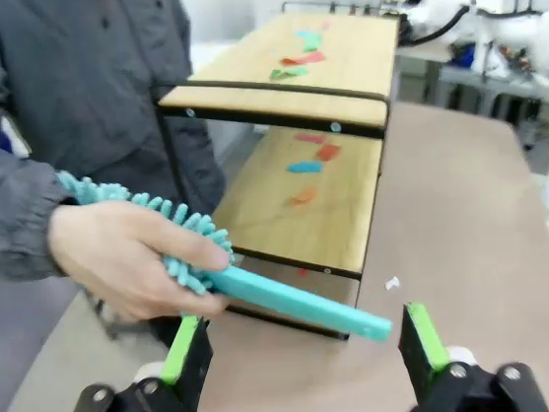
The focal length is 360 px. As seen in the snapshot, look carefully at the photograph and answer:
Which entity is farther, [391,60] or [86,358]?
[86,358]

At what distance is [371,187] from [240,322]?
0.28 m

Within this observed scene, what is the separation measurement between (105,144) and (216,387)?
15.48 inches

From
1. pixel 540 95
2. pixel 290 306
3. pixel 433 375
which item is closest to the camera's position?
pixel 433 375

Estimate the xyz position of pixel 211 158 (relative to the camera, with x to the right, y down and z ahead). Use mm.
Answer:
(-129, -98, 718)

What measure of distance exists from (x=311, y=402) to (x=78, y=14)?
2.035ft

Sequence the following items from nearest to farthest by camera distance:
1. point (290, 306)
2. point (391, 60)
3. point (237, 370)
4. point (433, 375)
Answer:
point (433, 375) → point (290, 306) → point (391, 60) → point (237, 370)

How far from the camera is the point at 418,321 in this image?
117 millimetres

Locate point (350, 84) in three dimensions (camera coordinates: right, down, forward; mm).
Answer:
(70, -113, 314)

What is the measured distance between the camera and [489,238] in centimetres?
60.1

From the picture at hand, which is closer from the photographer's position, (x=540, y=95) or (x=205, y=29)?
(x=540, y=95)

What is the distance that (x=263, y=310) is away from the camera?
530 mm

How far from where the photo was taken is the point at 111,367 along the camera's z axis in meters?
1.30

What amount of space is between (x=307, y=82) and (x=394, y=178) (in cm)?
48.8

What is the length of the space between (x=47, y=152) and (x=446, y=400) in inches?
22.41

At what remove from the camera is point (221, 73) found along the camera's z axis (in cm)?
35.2

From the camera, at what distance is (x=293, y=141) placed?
0.58 metres

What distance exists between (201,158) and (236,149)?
1763 millimetres

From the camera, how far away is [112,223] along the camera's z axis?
218 millimetres

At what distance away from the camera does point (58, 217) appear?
220 millimetres

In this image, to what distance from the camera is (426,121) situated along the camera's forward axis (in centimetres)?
93.9

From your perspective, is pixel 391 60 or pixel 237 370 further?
pixel 237 370

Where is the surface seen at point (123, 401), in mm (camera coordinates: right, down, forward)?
(-45, 58, 89)
